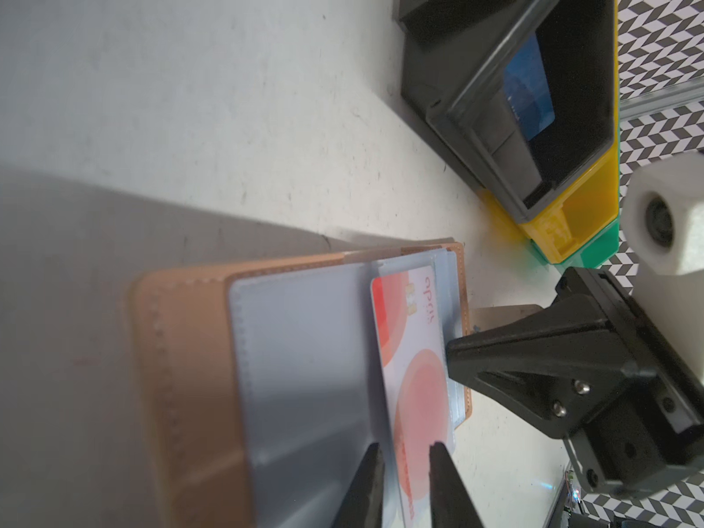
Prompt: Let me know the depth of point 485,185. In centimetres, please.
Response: approximately 15.1 cm

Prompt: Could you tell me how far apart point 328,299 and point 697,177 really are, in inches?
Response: approximately 5.1 in

